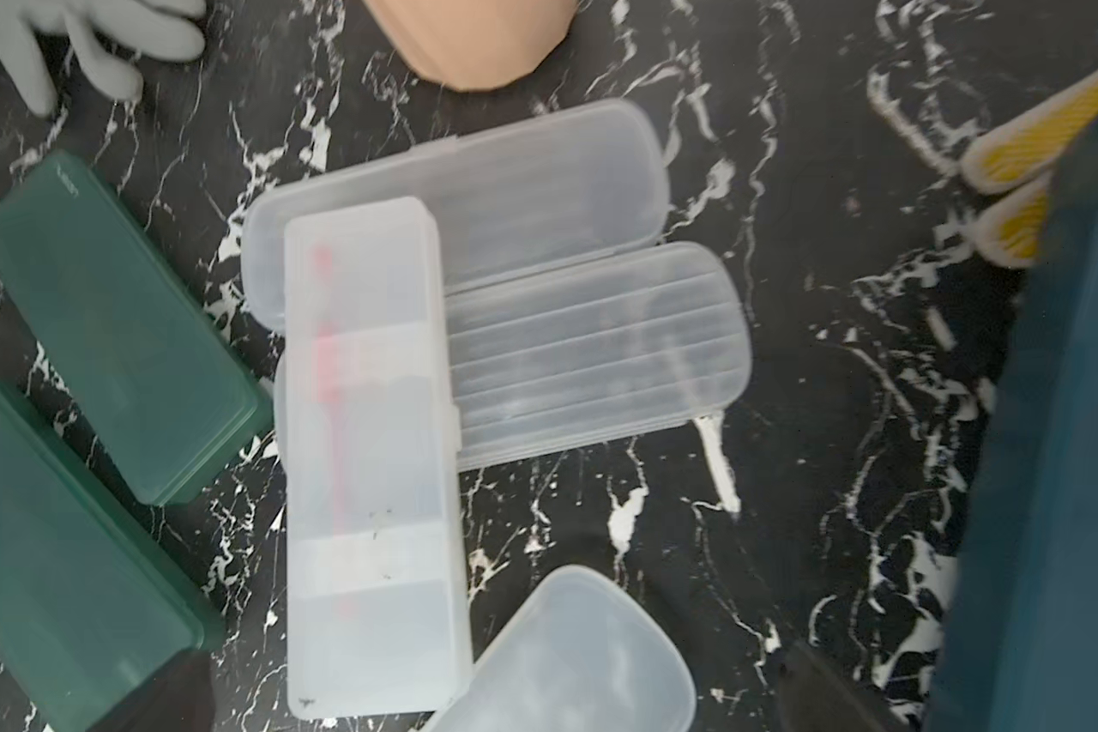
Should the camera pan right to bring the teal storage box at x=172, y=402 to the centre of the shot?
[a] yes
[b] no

b

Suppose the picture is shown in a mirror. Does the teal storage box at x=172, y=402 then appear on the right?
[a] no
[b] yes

b

